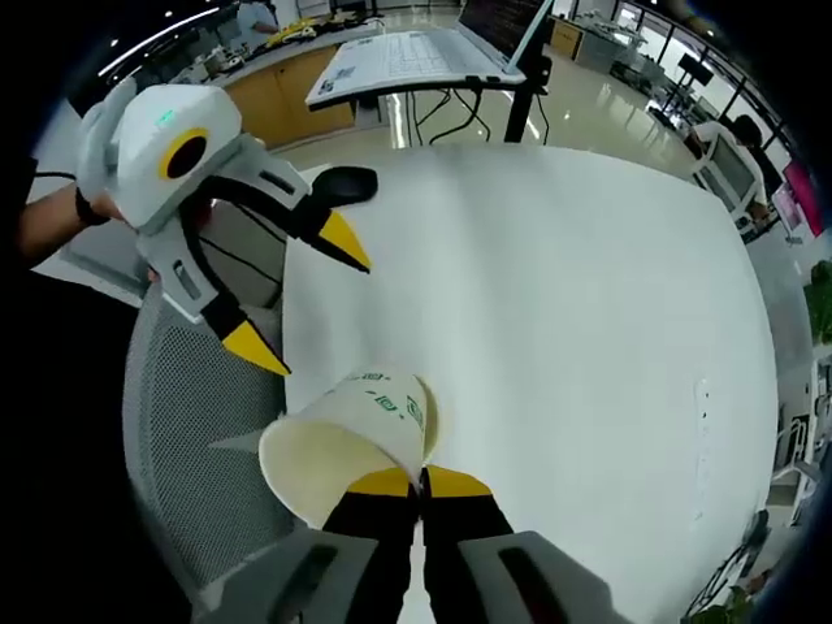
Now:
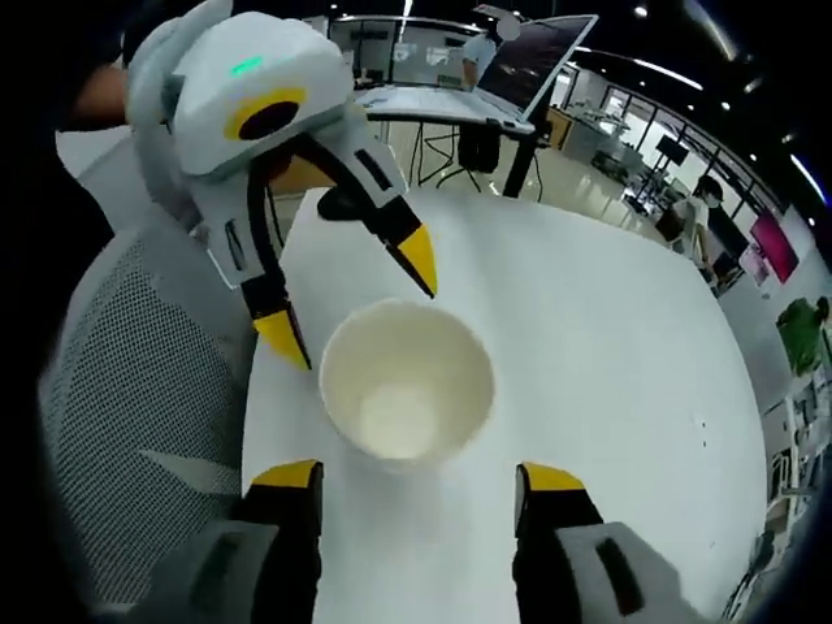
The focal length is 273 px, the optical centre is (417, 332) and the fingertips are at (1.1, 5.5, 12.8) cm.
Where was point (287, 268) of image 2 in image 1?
[287, 266]
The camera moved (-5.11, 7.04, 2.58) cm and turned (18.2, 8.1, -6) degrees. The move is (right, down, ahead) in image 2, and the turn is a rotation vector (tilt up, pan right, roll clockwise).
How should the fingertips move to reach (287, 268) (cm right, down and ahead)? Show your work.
In image 1: (287, 266)
Lens distortion: small
With the camera's turn undone = (287, 266) rotated by (-18.2, -8.1, 6) degrees = (245, 336)
Disparity in y = 336 - 268 = 68 px
Pixels from centre = 336 - 332 = 4 px
Depth = (focal length * move down - pixels from centre * move ahead) / disparity = (273 * 7.04 - 4 * 2.58) / 68 = (1921.92 - 10.32) / 68 = 1911.6 / 68 = 28.1 cm
Right of the camera: about -14.8 cm
Down from the camera: about -7.3 cm
Offset = (right, down, depth) - fingertips = (-14.8, -7.3, 28.1) - (1.1, 5.5, 12.8) = (-15.9, -12.8, 15.3) cm
Between the fingers? no
